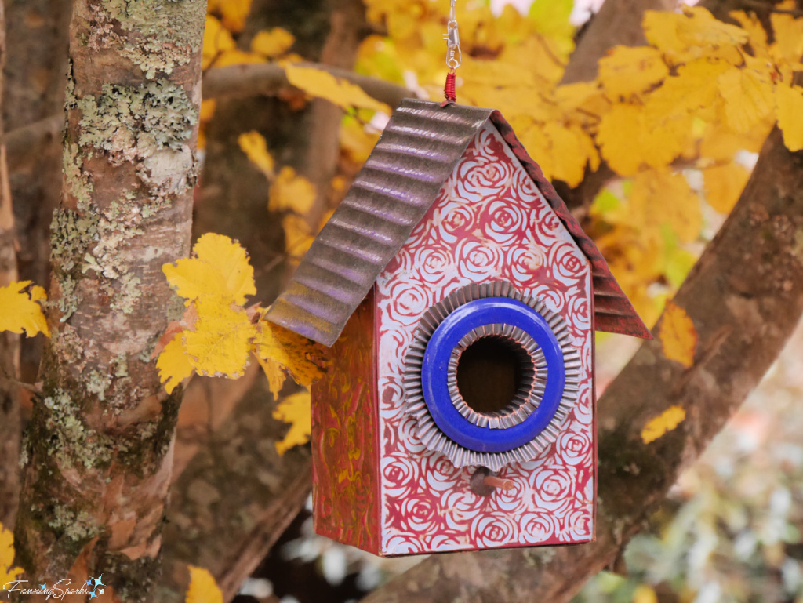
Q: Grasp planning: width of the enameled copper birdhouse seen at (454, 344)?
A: 18.7cm
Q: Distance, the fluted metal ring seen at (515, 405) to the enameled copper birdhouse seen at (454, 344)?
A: 5.2cm
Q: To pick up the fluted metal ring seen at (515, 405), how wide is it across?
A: 9.2cm
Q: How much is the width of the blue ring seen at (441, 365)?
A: 7.6cm
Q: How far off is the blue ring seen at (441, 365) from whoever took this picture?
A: 58.4cm
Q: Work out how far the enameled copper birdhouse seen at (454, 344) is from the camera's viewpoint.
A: 58.5cm
